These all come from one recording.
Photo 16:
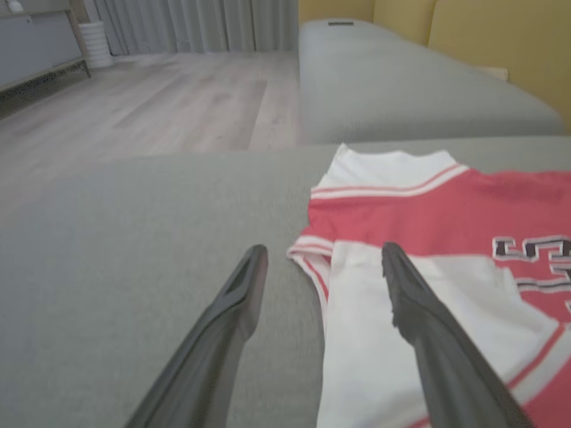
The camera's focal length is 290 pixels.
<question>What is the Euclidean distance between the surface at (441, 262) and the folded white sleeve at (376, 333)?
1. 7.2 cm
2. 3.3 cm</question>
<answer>1.</answer>
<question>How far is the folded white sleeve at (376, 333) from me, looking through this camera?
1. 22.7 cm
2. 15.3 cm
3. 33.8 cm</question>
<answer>2.</answer>
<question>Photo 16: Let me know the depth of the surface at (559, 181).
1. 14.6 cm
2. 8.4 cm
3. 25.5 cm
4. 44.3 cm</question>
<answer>3.</answer>
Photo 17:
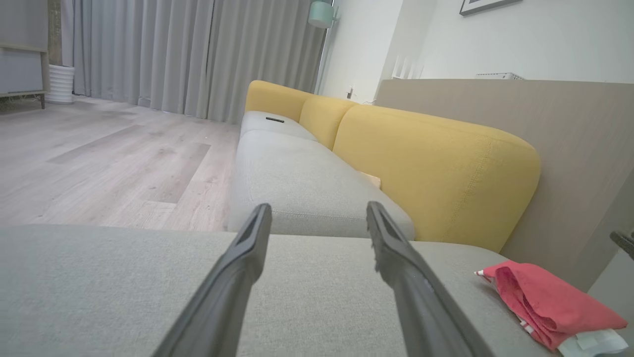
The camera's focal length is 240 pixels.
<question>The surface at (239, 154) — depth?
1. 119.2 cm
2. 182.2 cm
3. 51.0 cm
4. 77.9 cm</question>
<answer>1.</answer>
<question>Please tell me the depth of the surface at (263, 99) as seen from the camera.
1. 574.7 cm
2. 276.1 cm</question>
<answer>2.</answer>
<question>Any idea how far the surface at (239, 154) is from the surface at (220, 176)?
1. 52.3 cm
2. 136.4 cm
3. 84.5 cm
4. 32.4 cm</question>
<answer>1.</answer>
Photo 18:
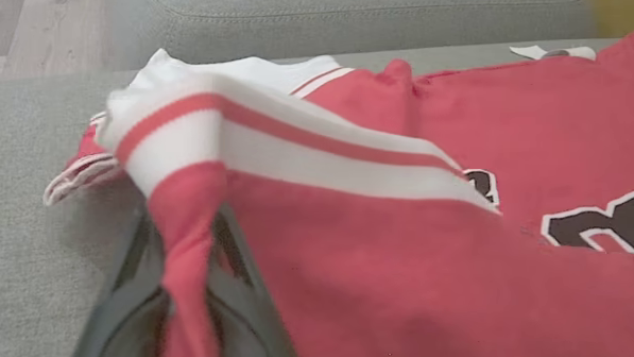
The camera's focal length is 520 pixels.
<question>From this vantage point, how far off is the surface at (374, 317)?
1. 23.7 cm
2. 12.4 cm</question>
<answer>2.</answer>
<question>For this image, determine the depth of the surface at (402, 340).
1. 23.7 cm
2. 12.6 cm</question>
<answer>2.</answer>
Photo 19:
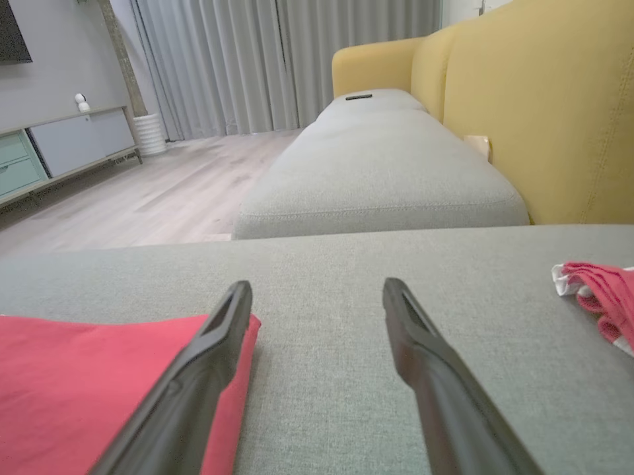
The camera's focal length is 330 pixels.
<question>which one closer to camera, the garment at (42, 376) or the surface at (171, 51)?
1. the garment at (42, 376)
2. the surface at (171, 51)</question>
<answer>1.</answer>
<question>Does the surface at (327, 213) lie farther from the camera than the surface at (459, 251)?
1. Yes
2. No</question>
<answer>1.</answer>
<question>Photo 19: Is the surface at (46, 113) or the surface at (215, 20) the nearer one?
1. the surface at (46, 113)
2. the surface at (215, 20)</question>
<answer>1.</answer>
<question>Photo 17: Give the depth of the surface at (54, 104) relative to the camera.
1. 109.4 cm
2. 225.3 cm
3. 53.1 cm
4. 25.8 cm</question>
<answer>2.</answer>
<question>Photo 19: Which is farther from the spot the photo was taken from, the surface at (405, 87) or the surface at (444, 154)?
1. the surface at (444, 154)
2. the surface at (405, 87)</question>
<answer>2.</answer>
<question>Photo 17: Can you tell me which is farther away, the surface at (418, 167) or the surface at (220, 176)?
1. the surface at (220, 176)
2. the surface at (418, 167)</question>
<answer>1.</answer>
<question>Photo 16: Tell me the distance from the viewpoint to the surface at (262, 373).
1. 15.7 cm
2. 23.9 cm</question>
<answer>1.</answer>
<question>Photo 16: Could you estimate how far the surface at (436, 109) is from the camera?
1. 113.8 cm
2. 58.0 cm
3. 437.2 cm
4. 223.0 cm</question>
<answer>2.</answer>
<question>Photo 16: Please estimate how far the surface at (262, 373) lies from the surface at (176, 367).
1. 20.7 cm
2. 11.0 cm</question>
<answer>2.</answer>
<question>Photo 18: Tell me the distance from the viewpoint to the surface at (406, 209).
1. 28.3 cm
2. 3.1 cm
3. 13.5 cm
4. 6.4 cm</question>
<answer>3.</answer>
